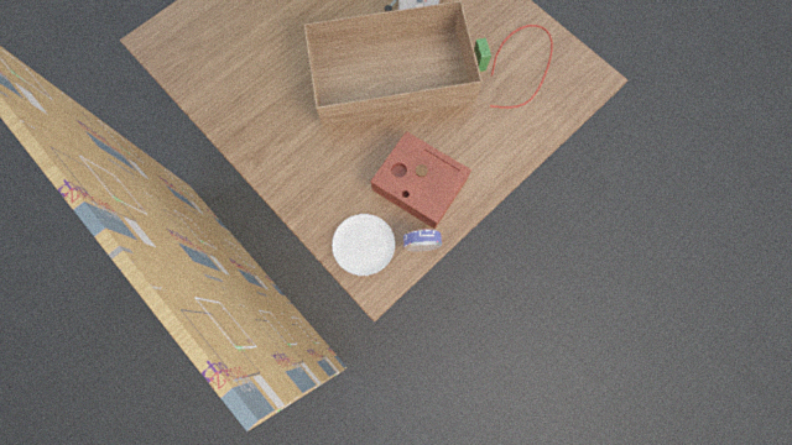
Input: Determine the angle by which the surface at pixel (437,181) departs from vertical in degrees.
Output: 90 degrees
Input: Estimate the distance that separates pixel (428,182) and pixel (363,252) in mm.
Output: 225 mm
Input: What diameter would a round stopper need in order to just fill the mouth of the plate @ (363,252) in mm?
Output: 143 mm
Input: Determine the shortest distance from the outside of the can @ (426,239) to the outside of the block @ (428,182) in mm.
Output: 16 mm
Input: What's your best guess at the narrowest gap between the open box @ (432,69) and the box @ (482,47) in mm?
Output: 23 mm
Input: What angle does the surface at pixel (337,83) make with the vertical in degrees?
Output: 90 degrees
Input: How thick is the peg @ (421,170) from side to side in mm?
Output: 28 mm
